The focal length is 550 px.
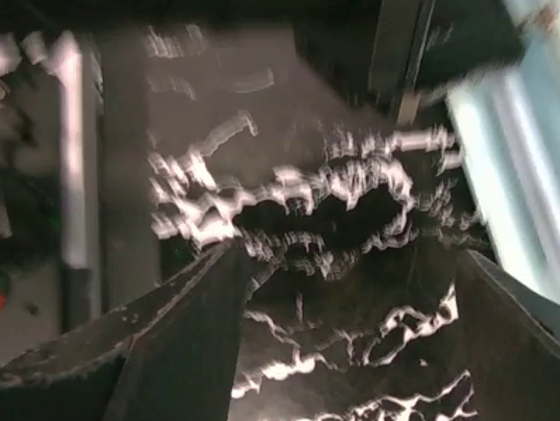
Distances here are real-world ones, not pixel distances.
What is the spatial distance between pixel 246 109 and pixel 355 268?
0.405ft

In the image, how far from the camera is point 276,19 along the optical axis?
0.151m

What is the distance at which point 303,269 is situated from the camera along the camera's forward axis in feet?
1.095

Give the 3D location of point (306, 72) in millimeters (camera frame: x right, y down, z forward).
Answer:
(17, -91, 362)

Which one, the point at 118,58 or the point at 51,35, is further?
the point at 118,58

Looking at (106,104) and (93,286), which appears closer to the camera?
(93,286)

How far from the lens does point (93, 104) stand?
1.203ft

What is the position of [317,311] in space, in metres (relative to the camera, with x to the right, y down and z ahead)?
(0.022, 0.060, 0.328)

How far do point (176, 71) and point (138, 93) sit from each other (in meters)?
0.028

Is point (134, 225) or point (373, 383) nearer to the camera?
point (373, 383)

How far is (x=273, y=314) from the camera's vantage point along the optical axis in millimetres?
329

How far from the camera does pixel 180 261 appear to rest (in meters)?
0.341

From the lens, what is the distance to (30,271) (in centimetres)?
33.7

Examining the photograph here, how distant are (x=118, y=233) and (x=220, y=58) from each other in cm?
12.9

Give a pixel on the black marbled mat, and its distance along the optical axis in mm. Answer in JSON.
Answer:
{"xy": [346, 409], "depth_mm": 314}

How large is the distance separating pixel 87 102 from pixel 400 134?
0.200 metres

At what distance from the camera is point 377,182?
13.44 inches

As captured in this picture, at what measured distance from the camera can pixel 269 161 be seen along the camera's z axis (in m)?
0.350
